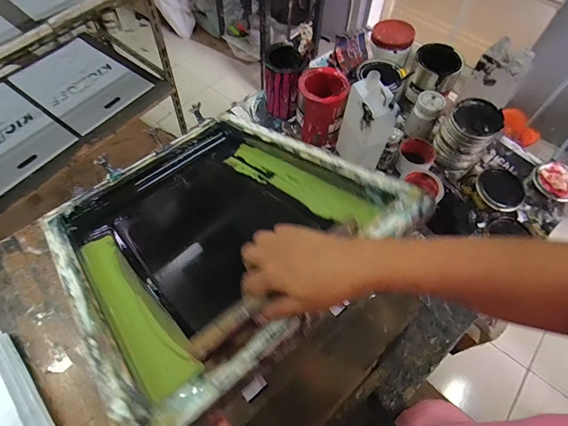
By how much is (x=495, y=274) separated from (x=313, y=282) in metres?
0.162

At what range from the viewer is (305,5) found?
2337 mm

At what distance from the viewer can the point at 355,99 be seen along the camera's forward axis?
67.7 centimetres

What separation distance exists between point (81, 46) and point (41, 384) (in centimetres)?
151.1

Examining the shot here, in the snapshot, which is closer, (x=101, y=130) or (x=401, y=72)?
(x=401, y=72)

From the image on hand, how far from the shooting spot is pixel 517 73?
708mm

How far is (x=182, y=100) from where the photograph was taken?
207.7 cm

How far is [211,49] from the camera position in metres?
2.383

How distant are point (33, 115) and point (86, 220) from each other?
2.859 ft

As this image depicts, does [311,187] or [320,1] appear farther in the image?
[320,1]

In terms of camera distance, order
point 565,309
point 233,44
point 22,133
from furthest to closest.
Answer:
point 233,44
point 22,133
point 565,309

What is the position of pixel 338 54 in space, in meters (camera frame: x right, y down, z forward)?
(0.123, -0.362, 0.795)

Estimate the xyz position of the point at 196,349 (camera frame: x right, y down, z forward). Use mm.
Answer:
(-87, 136, 346)

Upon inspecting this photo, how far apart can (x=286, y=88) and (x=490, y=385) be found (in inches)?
60.92

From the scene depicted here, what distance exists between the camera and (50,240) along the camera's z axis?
0.628 meters

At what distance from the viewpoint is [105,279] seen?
0.573 m

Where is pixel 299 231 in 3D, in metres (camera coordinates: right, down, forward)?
(0.017, 0.020, 0.385)

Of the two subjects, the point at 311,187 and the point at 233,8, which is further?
the point at 233,8

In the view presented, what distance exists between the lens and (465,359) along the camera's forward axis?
155.3 cm

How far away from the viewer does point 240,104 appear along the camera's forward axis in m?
0.934

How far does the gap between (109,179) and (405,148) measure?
67.6 cm

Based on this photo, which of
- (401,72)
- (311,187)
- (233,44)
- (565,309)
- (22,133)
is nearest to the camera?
(565,309)

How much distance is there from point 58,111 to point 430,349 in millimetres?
1510
